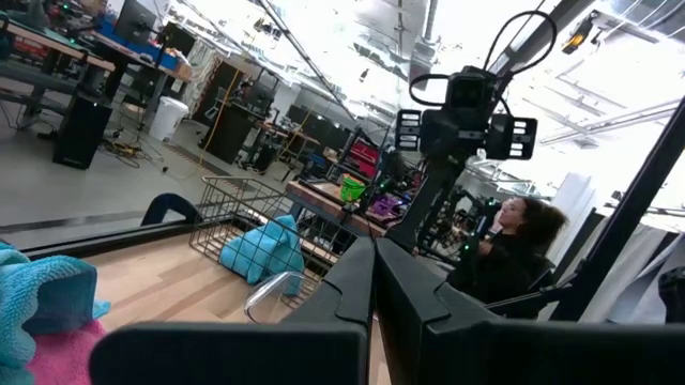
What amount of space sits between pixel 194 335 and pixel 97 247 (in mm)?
520

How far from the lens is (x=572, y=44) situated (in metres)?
2.898

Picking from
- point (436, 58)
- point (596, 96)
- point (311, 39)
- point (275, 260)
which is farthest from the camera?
point (311, 39)

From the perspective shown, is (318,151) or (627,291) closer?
(627,291)

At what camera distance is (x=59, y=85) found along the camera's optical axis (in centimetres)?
302.6

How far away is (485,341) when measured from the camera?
0.130ft

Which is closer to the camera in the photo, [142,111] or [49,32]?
[49,32]

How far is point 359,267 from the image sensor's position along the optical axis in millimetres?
81

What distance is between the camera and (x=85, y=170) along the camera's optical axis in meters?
2.904

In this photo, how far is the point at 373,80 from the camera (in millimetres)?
5401

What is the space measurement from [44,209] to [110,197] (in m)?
0.593

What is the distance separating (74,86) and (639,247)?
5.392 m

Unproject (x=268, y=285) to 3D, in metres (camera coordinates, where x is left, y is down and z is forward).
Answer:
(0.091, 0.107, 0.412)

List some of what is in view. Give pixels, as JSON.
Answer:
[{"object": "person", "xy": [512, 253]}]

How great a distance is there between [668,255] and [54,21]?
573.2 centimetres

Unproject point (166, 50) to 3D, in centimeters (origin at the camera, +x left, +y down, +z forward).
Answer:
(246.8, -200.3, 475.3)

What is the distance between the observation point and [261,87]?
18.275ft

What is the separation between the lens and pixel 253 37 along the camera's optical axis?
5.382 metres
